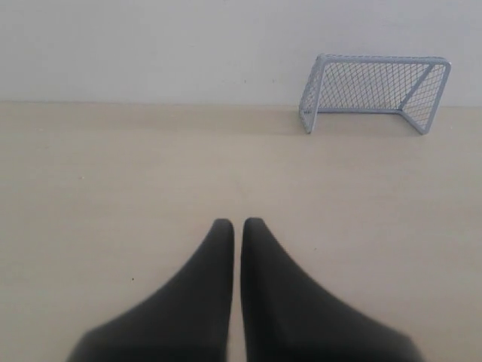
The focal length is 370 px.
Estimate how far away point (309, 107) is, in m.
0.642
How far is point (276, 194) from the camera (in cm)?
45.7
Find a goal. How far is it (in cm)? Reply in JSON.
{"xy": [404, 86], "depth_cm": 67.6}
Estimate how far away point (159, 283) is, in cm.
33.4
